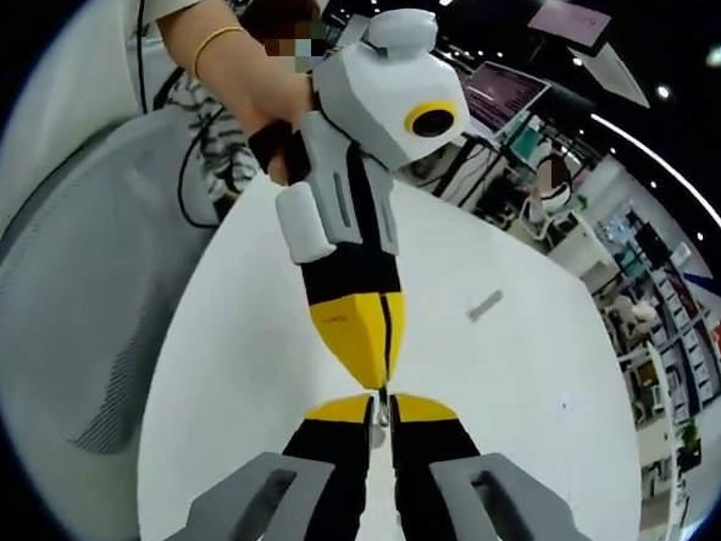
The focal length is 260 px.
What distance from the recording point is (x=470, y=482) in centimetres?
4.3

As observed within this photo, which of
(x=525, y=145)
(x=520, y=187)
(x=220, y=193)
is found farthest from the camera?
(x=520, y=187)

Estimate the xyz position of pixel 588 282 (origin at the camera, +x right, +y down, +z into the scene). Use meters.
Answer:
(3.149, 0.131, 2.553)

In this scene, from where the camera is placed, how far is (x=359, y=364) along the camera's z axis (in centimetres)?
10.6

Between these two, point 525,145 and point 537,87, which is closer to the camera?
point 537,87

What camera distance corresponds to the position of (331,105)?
0.329ft

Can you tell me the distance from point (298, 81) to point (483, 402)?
0.360 meters

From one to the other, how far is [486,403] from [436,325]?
125 mm

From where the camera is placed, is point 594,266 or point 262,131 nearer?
point 262,131

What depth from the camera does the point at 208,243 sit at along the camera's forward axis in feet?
0.918

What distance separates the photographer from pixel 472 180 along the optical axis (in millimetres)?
1852

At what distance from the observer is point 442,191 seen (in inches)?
34.32

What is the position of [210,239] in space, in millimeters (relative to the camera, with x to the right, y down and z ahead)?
(-187, -39, 282)

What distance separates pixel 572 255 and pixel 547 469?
130.43 inches

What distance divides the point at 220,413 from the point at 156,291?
159mm

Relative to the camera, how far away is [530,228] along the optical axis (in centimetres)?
183.8

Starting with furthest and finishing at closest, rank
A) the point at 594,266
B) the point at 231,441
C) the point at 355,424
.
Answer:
the point at 594,266
the point at 231,441
the point at 355,424

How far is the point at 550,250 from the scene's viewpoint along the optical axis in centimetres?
282.2

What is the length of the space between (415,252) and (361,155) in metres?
0.281

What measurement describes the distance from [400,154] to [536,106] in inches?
78.09

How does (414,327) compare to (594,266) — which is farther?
(594,266)

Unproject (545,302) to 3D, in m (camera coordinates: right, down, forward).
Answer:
(0.440, 0.072, 0.499)

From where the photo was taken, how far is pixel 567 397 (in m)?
0.324
